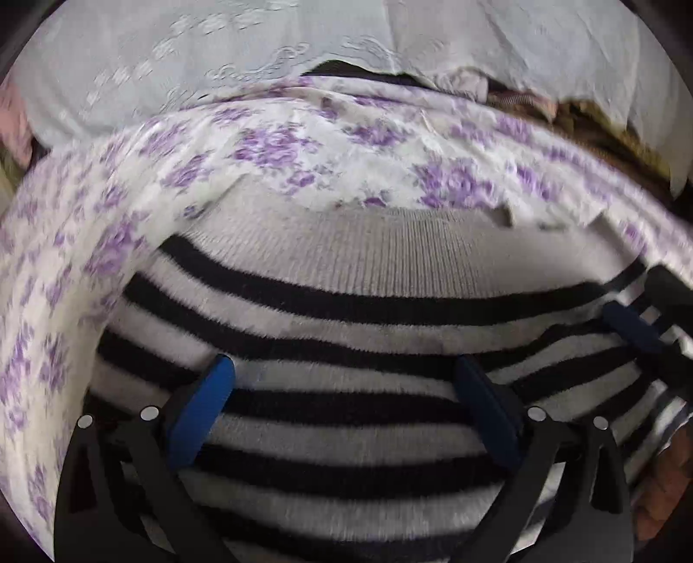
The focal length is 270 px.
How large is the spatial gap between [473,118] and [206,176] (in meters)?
0.26

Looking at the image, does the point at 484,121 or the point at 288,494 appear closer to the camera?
the point at 288,494

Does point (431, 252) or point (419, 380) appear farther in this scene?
point (431, 252)

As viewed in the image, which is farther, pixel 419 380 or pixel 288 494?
pixel 419 380

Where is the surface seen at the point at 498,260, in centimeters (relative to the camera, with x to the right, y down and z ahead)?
(9.0, -1.4, 13.6)

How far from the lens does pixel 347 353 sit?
4.34 inches

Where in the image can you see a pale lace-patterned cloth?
(217, 65)

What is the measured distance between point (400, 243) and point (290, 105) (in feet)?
0.70

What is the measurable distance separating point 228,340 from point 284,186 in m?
0.12

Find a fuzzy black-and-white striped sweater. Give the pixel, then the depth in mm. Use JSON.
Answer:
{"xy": [347, 329], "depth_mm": 118}

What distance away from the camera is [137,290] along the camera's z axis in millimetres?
95

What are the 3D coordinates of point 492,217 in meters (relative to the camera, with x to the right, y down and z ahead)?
(0.108, -0.049, 0.169)

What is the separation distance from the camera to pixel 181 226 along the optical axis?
150 mm

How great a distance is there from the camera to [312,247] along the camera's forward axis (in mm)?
139

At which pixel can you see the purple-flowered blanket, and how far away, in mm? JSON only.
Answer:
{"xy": [303, 156], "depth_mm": 194}

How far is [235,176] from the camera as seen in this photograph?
178 mm

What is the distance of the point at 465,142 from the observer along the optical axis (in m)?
0.20

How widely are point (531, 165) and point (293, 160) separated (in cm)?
22.1

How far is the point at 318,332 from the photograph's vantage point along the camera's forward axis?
11.7 cm

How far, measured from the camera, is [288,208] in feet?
0.49

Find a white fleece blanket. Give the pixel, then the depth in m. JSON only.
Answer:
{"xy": [347, 160], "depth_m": 0.194}
